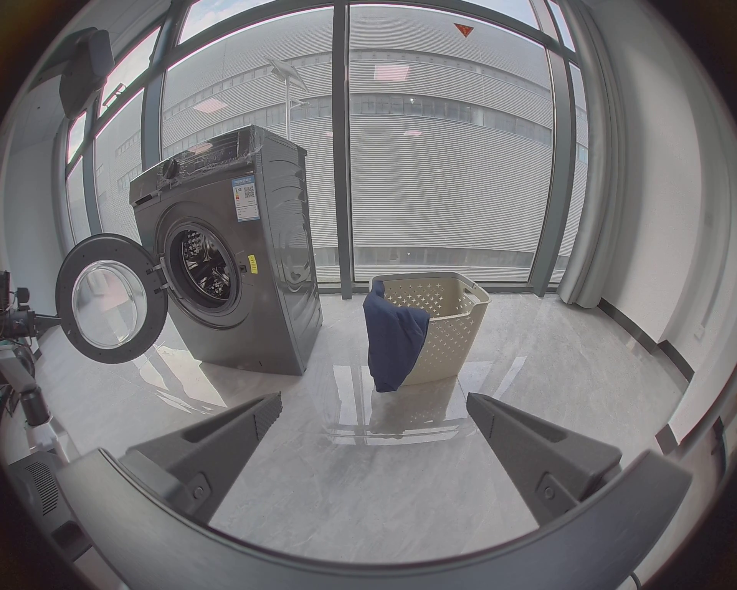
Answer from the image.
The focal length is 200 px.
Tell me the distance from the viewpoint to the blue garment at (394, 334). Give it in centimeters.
approx. 50.2 centimeters
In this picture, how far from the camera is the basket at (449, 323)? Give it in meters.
approx. 0.561 meters
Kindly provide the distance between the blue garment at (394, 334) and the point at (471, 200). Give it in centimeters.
approx. 112.7 centimeters
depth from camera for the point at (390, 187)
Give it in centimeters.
approx. 111.0 centimeters
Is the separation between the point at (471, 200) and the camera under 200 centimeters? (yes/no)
yes
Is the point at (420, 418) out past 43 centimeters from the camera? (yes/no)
yes
